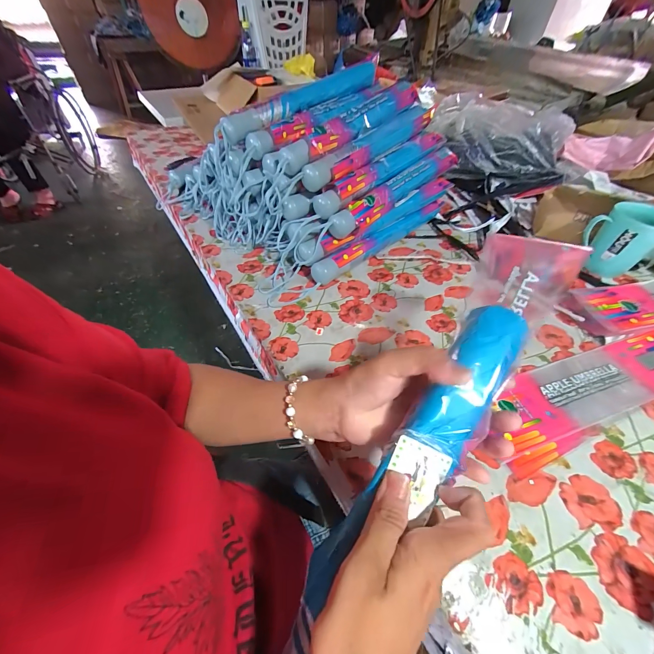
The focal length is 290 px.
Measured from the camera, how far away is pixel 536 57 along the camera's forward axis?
160.1 cm

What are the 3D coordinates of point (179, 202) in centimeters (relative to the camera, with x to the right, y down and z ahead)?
(-31.5, -26.5, 62.3)

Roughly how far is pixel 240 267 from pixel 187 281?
43.30 inches

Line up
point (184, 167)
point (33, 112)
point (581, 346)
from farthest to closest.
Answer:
point (33, 112), point (184, 167), point (581, 346)

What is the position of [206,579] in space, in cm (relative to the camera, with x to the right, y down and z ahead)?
(-6.8, 14.1, 16.3)

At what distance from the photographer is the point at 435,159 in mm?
564

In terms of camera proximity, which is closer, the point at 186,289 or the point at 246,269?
the point at 246,269

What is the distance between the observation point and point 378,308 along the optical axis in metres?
0.444

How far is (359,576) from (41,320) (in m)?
0.235

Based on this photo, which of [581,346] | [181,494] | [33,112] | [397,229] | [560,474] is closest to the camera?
[181,494]

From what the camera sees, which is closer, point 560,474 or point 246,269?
point 560,474

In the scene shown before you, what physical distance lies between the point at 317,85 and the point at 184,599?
2.138 feet

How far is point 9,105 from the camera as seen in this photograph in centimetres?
165.3

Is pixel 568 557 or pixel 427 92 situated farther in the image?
pixel 427 92

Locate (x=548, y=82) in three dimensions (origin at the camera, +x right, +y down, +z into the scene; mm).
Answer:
(899, -993, 1186)

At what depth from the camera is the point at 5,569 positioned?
11.4 centimetres

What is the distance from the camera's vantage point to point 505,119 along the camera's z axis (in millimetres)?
681

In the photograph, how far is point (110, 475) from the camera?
0.506ft

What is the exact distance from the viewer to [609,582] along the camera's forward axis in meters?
0.238

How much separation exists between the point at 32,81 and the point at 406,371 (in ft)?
9.439

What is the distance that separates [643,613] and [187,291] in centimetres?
155.8

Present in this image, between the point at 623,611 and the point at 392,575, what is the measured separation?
226mm

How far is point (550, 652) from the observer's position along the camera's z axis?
8.33 inches
